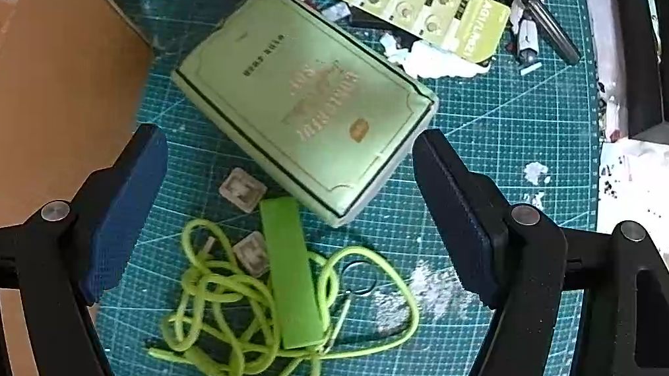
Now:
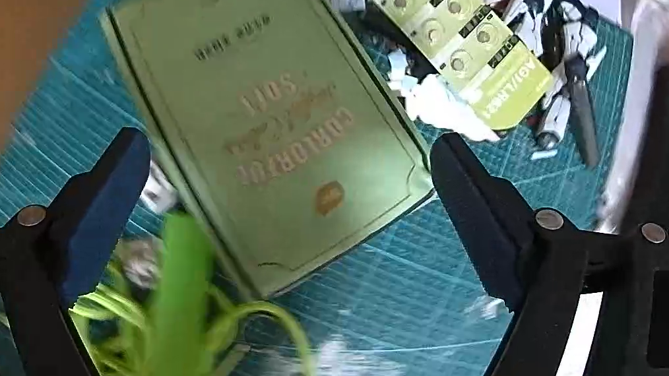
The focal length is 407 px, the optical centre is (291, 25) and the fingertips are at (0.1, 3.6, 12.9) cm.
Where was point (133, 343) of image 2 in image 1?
[263, 317]
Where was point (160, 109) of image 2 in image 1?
[233, 115]
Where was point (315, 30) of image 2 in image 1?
[314, 33]
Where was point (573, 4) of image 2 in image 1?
out of view
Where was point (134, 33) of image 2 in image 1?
[200, 75]
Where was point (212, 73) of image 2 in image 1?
[258, 81]
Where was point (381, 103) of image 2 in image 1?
[373, 63]
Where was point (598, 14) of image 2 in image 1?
out of view
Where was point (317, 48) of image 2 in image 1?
[320, 43]
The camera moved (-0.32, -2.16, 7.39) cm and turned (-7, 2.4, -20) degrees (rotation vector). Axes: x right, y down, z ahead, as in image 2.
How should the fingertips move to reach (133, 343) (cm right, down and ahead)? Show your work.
Match in image 1: (263, 317)
Lens distortion: too large to triangulate
Depth by eye ≈ 14.7 cm
Right of the camera ≈ -8.0 cm
Down from the camera ≈ 16.2 cm
Offset = (right, down, depth) - fingertips = (-8.0, 16.2, 14.7) - (0.1, 3.6, 12.9) = (-8.1, 12.6, 1.8) cm
Is that point where the fingertips would close? no
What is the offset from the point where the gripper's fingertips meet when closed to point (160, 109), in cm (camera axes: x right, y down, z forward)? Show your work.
Match in image 1: (233, 115)
Lens distortion: small
With the camera's turn undone = (233, 115) rotated by (7, -2.4, 20) degrees = (198, 38)
Disparity in y = 38 - 109 = -71 px
Pixels from centre = 38 - 25 = 13 px
Depth = (focal length · move down - pixels from centre · move ahead) / disparity = (407 · (-2.16) - 13 · 7.39) / (-71) = (-879.12 - 96.07) / (-71) = -975.19 / (-71) = 13.7 cm
Right of the camera ≈ -4.6 cm
Down from the camera ≈ 3.0 cm
Offset = (right, down, depth) - fingertips = (-4.6, 3.0, 13.7) - (0.1, 3.6, 12.9) = (-4.7, -0.6, 0.8) cm
Is that point where the fingertips would close? maybe
